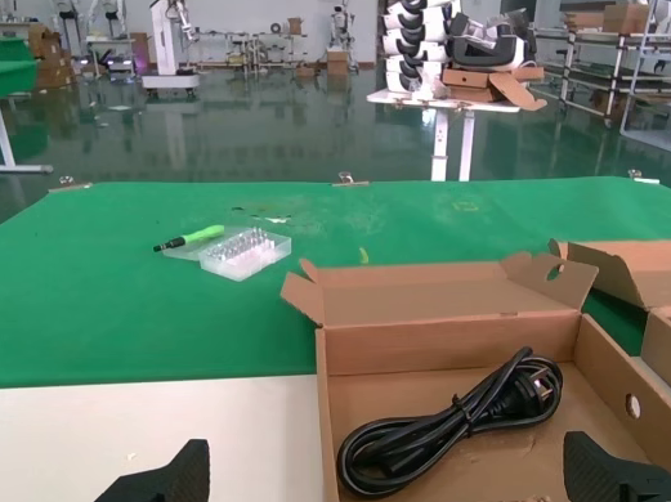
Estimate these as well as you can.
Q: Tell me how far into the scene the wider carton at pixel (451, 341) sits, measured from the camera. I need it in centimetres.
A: 45.2 cm from the camera.
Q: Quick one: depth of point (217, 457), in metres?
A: Point (217, 457) sits about 0.384 m away.
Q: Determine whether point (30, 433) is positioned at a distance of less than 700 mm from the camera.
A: Yep.
